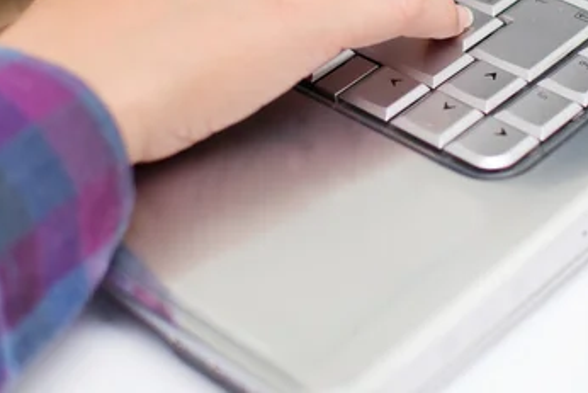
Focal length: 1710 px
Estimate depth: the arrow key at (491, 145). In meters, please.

Depth: 0.419 m.

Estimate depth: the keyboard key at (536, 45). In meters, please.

Depth: 0.447 m.

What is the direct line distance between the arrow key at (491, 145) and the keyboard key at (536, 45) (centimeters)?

About 3.9 cm apart.

